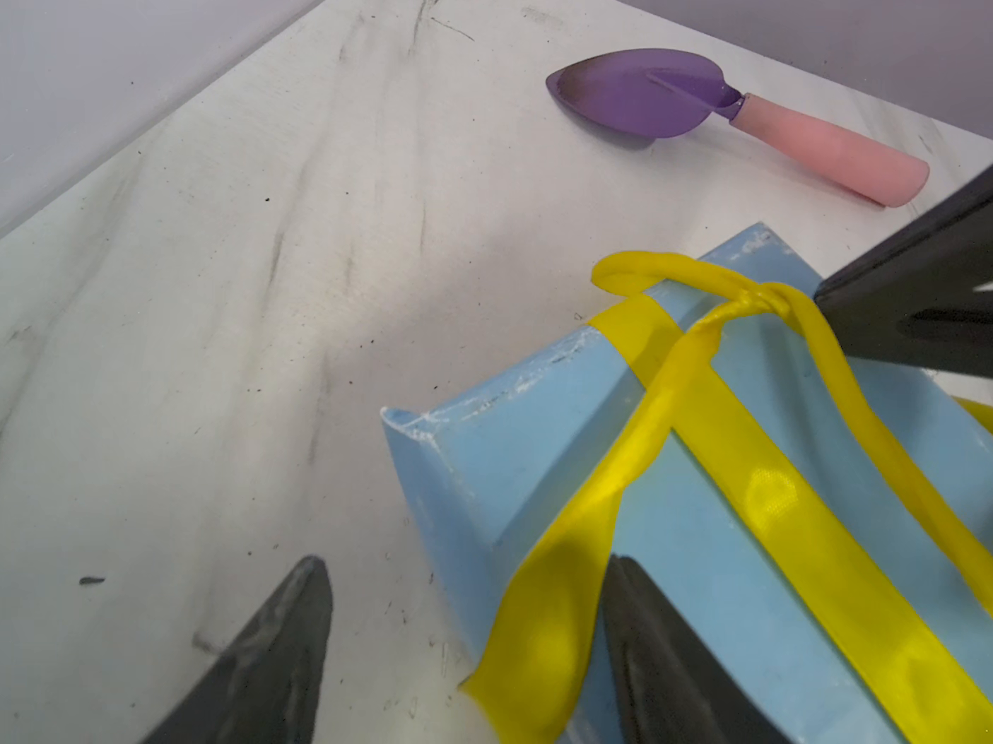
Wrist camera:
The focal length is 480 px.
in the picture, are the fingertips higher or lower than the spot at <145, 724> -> Higher.
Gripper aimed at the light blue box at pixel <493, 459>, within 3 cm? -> Yep.
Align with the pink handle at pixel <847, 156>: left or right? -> right
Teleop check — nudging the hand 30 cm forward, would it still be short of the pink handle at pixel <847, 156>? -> Nope.
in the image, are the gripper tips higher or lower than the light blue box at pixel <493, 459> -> Lower.
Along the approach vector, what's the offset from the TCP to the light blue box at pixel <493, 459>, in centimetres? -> 2.2
